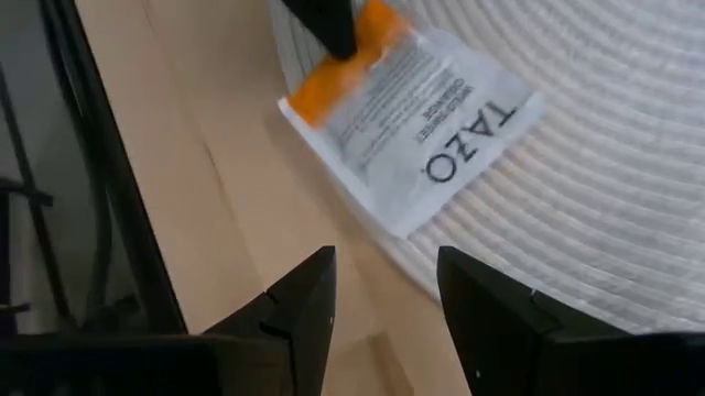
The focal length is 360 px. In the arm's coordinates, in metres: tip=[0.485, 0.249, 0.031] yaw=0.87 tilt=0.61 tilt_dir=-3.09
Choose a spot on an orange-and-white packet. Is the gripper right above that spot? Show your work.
Orange-and-white packet: pixel (410, 113)
Where the gripper would land: (415, 254)
Gap right in the image ≈ 0.000 m
Gap up in the image ≈ 0.053 m
Image right, in the arm's axes = (cos(yaw), sin(yaw)) = (cos(0.87), sin(0.87)) = (0.645, 0.764)
Image up, in the arm's axes = (-sin(yaw), cos(yaw)) = (-0.764, 0.645)
Move = gap right × image right + gap up × image up = 0.000 × (0.645, 0.764) + 0.053 × (-0.764, 0.645) = (-0.040, 0.034) m
Target = tip + move = (0.485, 0.249) + (-0.040, 0.034) = (0.445, 0.283) m
Length of the move = √((-0.040)² + 0.034²) = 0.052 m
Lined up (within 0.02 m)? 0.052 ≥ 0.02, so no
